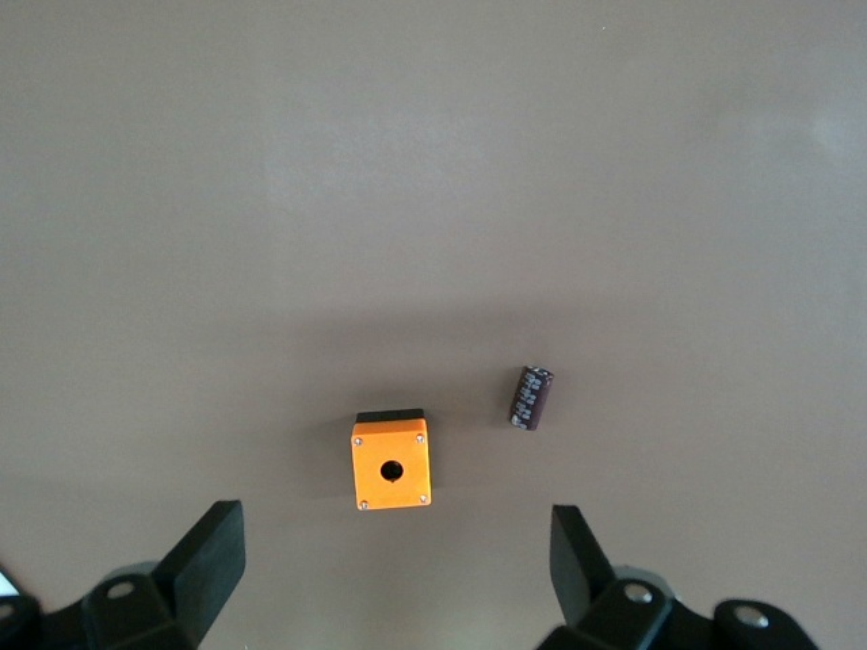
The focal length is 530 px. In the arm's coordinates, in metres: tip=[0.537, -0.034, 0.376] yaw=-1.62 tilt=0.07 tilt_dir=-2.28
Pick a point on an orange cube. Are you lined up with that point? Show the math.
Orange cube: pixel (392, 463)
Going straight down, the gripper lands at: (401, 326)
Offset right in the picture ≈ -0.013 m
Offset up in the picture ≈ -0.134 m
Picture right, in the arm's axes = (cos(yaw), sin(yaw)) = (cos(-1.62), sin(-1.62)) = (-0.049, -0.999)
Picture up, in the arm's axes = (-sin(yaw), cos(yaw)) = (0.999, -0.049)
Move = offset right × picture right + offset up × picture up = -0.013 × (-0.049, -0.999) + (-0.134) × (0.999, -0.049) = (-0.133, 0.020) m
Goal = tip + move = (0.537, -0.034) + (-0.133, 0.020) = (0.404, -0.014) m
Length of the move = √((-0.133)² + 0.020²) = 0.134 m
Lined up (within 0.02 m)? 0.134 ≥ 0.02, so no
